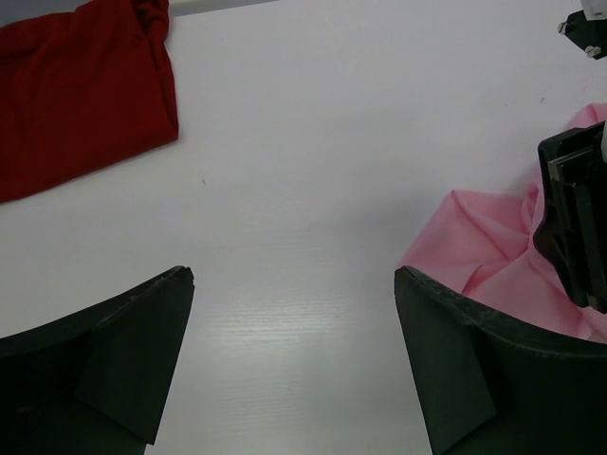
To move the pink t-shirt at (473, 246) off the picture by the shortest route, should it be slid left or right?
=> Right
Imagine arms parked at each side of the frame. Which arm, left or right, would need to stretch more to reach the pink t-shirt at (473, 246)?
=> Left
